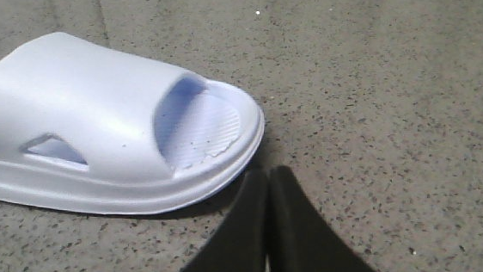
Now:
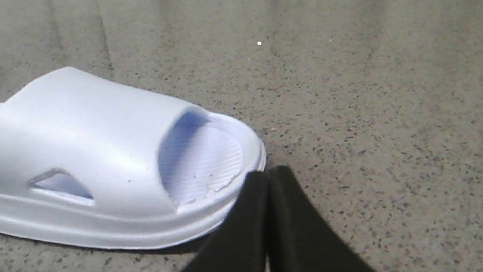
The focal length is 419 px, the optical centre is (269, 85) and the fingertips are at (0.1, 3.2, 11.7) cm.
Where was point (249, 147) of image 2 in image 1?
[248, 114]
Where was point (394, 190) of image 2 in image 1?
[394, 157]
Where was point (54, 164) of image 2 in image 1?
[46, 130]
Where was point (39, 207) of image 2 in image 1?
[33, 173]
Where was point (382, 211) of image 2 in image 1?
[382, 177]
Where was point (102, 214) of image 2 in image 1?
[97, 180]
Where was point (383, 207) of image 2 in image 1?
[384, 173]
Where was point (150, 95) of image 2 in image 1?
[145, 62]
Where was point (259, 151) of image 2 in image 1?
[258, 119]
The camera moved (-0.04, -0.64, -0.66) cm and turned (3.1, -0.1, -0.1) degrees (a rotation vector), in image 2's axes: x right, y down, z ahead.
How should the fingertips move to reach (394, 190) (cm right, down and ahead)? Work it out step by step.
Match in image 1: (394, 157)
Lens distortion: small
With the camera's turn undone = (394, 157) rotated by (-3.1, 0.1, 0.1) degrees = (396, 181)
Disparity in y = 181 − 190 = -9 px, too small to triangulate
Depth ≈ 22.8 cm
Right of the camera ≈ 6.7 cm
Down from the camera ≈ 5.6 cm
Offset = (right, down, depth) − fingertips = (6.7, 5.6, 22.8) − (0.1, 3.2, 11.7) = (6.6, 2.4, 11.1) cm
If I closed now, would that point be between the fingertips? no
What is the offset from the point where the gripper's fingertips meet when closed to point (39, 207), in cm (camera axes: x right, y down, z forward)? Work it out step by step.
Match in image 1: (33, 173)
Lens distortion: small, but the point shifts too little to triangulate reliably
Depth ≈ 19.6 cm
Right of the camera ≈ -10.6 cm
Down from the camera ≈ 5.6 cm
Offset = (right, down, depth) − fingertips = (-10.6, 5.6, 19.6) − (0.1, 3.2, 11.7) = (-10.7, 2.4, 7.9) cm
If I closed now, would that point be between the fingertips? no
